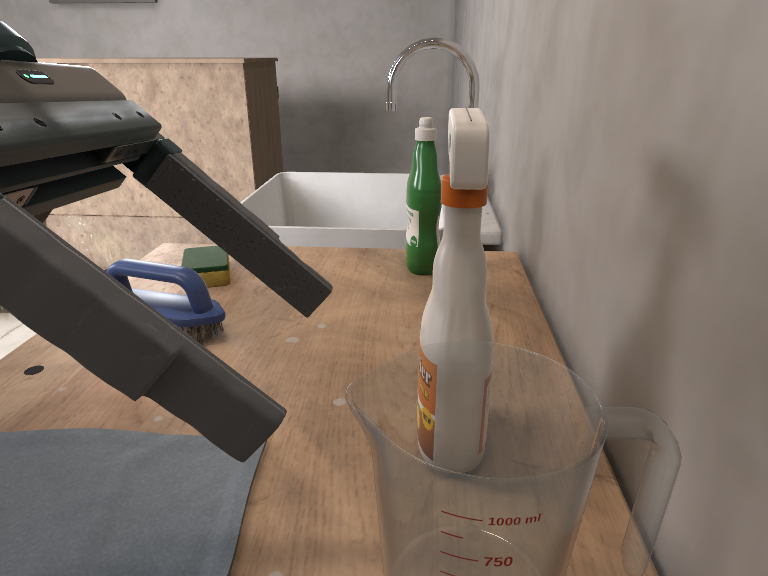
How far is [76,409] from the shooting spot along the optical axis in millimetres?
510

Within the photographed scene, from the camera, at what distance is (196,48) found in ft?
12.59

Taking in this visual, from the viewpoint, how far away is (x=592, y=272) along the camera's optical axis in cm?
51.3

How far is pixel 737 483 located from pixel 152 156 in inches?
13.91

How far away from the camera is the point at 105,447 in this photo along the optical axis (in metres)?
0.46

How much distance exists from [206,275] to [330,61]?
3.42 meters

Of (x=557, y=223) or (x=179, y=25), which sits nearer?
(x=557, y=223)

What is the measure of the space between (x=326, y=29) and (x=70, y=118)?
3.90 m

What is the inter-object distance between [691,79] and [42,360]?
652mm

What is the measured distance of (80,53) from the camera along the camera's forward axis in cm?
391.3

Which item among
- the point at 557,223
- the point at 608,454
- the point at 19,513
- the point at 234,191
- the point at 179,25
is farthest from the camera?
the point at 179,25

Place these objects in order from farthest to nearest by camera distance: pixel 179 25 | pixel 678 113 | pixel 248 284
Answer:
pixel 179 25
pixel 248 284
pixel 678 113

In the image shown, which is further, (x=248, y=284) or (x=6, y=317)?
(x=6, y=317)

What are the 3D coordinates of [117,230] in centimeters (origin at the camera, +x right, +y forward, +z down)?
(-128.8, 261.8, -27.8)

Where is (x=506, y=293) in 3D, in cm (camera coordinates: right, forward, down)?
(17.1, 75.5, 0.8)

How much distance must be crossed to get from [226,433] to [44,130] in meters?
0.13

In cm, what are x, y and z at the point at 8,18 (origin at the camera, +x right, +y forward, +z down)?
(-267.2, 385.6, -191.8)

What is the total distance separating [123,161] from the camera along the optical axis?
0.28m

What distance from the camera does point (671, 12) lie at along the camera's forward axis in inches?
14.21

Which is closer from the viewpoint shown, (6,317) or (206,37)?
(6,317)

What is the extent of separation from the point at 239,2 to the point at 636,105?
3.93 metres

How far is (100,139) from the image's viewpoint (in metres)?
0.24

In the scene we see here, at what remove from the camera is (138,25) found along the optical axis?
3.81 meters
